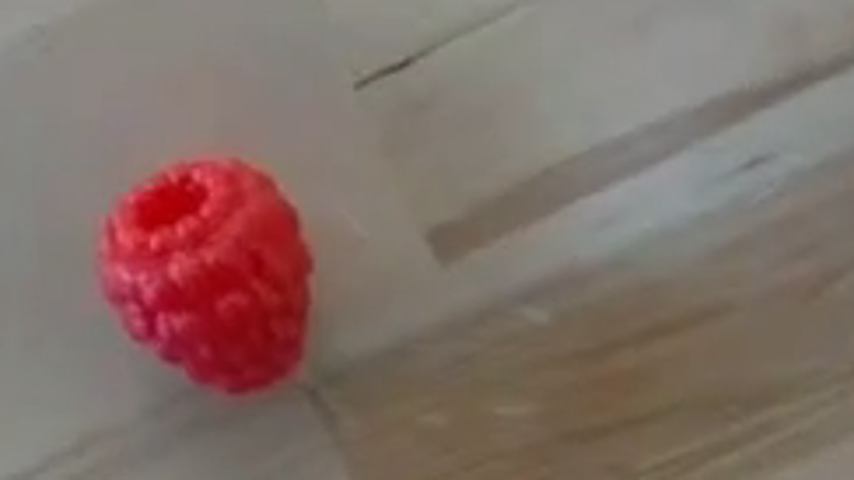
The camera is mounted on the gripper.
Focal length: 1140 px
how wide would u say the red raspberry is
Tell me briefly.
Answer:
Probably around 2.3 cm.
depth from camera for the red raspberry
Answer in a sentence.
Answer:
I'd say 12.1 cm.
